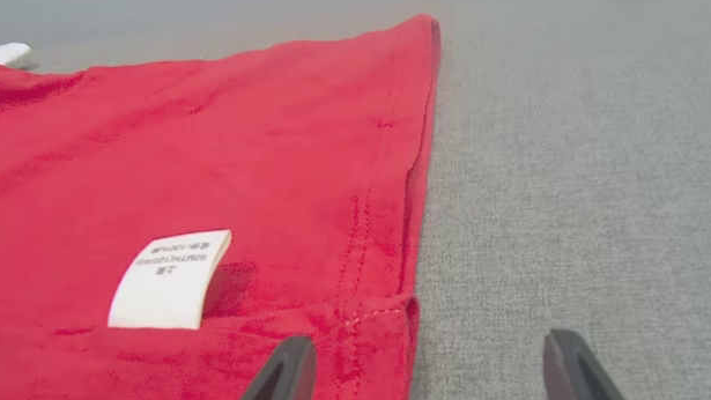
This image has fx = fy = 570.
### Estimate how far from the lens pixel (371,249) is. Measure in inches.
Looks like 7 in.

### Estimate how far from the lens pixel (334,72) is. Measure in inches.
Looks like 10 in.

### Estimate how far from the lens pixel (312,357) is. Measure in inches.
Looks like 4 in.

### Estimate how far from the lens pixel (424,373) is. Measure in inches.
Looks like 5 in.

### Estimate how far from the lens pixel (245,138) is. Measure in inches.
Looks like 9 in.

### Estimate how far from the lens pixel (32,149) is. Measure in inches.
Looks like 10 in.

